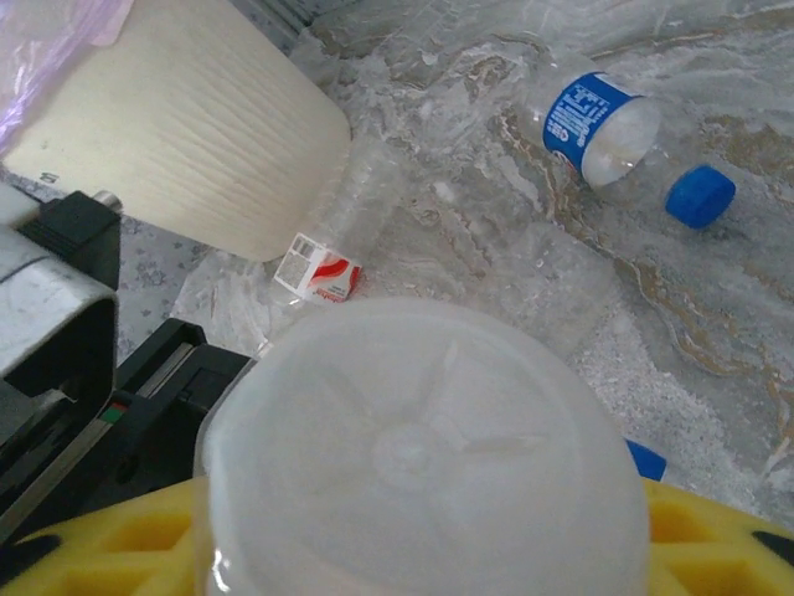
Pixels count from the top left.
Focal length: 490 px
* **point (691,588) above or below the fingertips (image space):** below
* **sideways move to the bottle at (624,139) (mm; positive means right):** +130
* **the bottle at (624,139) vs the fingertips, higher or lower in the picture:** higher
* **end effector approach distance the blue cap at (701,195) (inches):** 7.0
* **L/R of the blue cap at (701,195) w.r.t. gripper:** right
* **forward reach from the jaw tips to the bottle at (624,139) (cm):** 22.0
